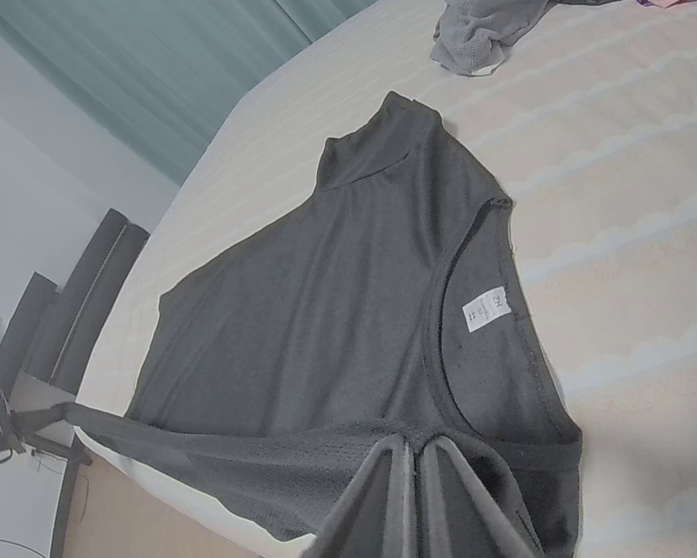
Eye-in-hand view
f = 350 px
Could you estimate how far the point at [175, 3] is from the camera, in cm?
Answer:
139.9 cm.
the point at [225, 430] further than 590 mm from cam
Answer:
No.
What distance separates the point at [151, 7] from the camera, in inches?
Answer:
56.2 in.
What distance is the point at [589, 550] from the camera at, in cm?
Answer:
11.2 cm.
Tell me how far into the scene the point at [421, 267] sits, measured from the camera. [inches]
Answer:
10.2 in.
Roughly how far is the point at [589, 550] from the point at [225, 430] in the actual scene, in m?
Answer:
0.307 m.
